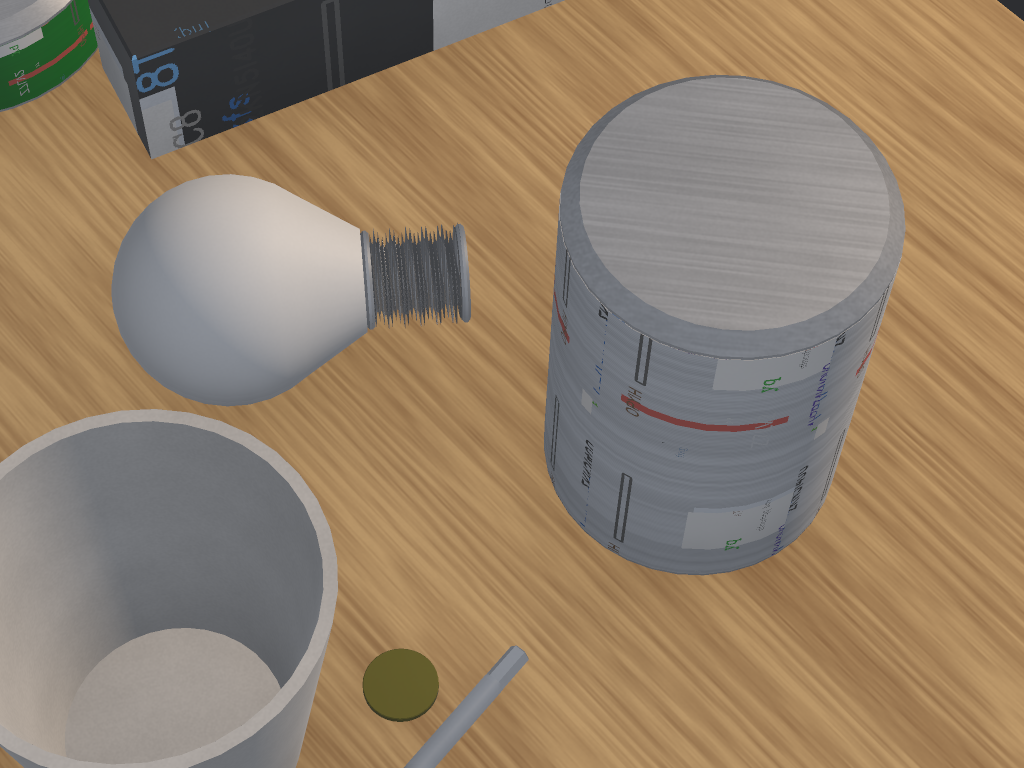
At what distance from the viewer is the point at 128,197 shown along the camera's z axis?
23.34 inches

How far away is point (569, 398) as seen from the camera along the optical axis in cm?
49.9

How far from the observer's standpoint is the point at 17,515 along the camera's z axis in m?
0.465

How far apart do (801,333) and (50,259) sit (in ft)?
0.751

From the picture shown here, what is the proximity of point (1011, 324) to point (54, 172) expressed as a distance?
0.862 ft

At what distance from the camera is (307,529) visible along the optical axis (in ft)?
1.495

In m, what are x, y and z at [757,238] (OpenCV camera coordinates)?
(0.052, -0.031, 0.456)

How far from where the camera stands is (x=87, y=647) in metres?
0.511

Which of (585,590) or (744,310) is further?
(585,590)

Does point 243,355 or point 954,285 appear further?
point 954,285

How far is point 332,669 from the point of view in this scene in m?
0.523

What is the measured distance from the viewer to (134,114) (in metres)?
0.594

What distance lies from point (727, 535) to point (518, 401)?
0.246ft

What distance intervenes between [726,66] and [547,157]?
0.061 m

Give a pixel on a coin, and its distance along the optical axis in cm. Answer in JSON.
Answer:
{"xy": [400, 685], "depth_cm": 51.9}

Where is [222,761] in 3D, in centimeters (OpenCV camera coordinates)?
(-5.7, 7.5, 43.0)

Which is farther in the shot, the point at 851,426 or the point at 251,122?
the point at 251,122

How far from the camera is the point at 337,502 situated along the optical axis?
1.791 ft

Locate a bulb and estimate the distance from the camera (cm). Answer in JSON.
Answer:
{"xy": [265, 287], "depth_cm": 51.7}
